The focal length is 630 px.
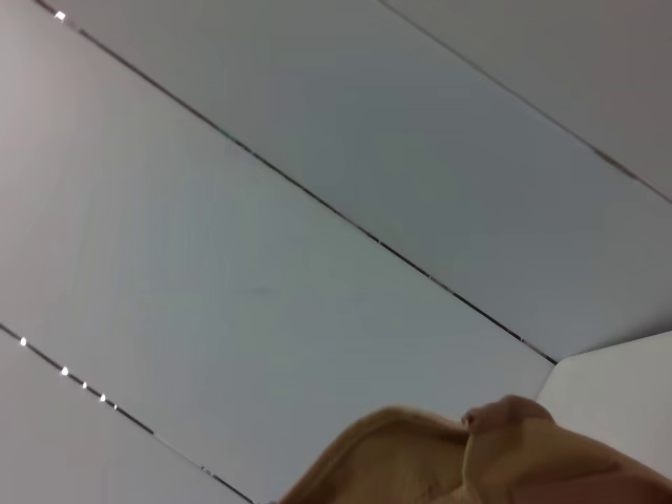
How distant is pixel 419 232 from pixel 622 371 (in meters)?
0.302

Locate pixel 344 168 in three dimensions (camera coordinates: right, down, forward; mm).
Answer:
(3, -114, 851)

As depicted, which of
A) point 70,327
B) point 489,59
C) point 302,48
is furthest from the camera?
point 70,327

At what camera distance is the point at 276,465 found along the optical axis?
2.756 feet

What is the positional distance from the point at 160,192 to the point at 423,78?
442 mm

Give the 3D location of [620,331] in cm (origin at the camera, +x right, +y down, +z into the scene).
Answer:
(34.4, 9.7, 79.6)

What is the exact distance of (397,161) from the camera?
0.779 m

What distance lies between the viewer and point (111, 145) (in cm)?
91.9

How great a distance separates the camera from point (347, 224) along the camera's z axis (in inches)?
37.29

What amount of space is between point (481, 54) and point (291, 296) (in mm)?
446

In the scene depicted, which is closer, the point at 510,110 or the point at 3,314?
the point at 510,110

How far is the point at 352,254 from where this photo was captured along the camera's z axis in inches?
36.85

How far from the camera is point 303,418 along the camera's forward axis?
862mm

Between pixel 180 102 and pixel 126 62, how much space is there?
9.7cm

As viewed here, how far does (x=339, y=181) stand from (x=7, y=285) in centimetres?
46.0

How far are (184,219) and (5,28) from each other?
38.9cm

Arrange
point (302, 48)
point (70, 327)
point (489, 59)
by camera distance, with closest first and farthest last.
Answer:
point (489, 59)
point (302, 48)
point (70, 327)

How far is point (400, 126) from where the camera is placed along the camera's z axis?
0.727 meters

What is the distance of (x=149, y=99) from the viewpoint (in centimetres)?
94.8

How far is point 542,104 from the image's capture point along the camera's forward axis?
0.595 m

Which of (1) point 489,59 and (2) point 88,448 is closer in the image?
(1) point 489,59

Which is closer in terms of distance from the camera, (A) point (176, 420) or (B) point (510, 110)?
(B) point (510, 110)

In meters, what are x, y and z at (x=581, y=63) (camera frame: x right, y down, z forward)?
(0.200, -0.160, 0.540)
